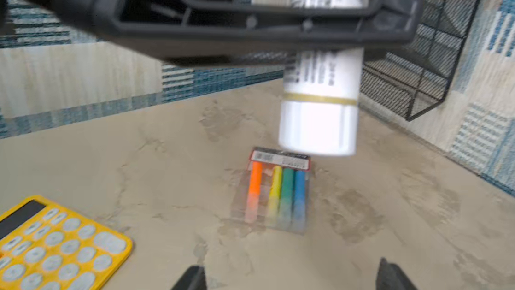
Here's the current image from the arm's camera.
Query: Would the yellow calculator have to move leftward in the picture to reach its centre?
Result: No
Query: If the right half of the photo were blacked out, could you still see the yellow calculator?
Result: Yes
